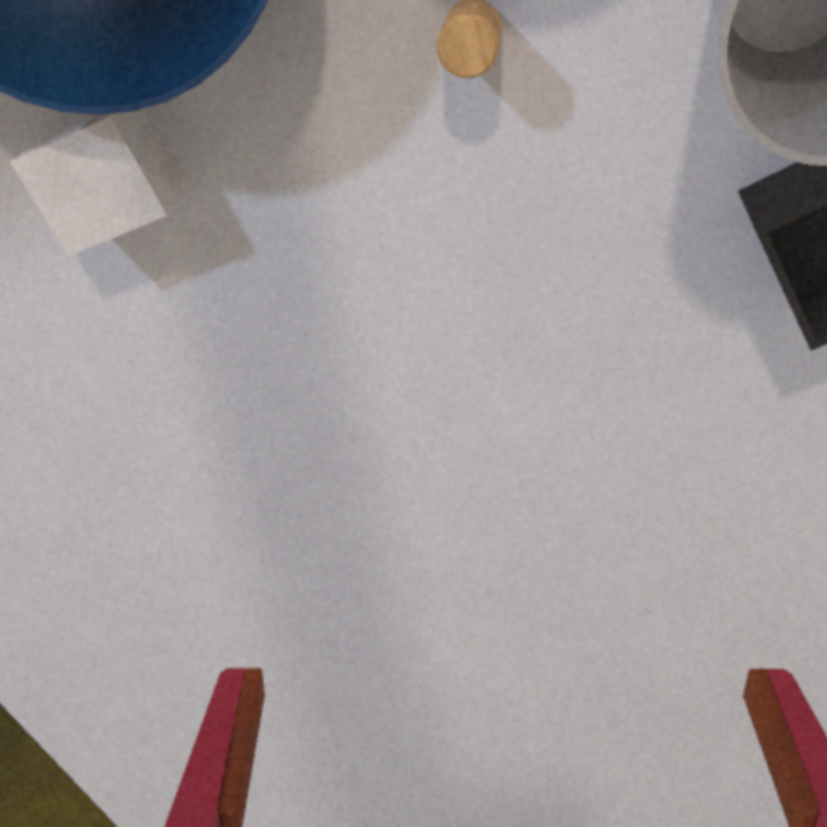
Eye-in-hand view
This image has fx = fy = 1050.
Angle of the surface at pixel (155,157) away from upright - 0 degrees
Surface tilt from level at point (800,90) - 83 degrees
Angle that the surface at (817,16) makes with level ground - 0 degrees
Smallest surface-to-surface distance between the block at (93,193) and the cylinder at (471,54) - 137 millimetres
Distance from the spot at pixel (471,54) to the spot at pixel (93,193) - 175 millimetres
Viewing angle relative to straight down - 32 degrees
